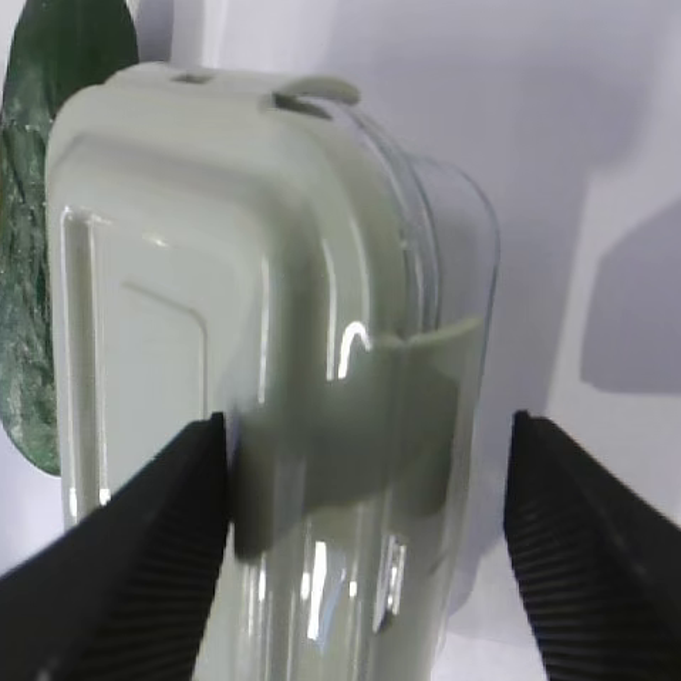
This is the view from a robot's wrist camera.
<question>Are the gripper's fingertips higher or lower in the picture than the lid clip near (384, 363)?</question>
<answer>Lower</answer>
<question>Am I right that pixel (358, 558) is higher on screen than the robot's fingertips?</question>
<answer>No</answer>
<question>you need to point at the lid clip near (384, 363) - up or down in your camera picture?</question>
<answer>Up</answer>
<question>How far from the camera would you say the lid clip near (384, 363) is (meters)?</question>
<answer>Roughly 0.100 meters</answer>
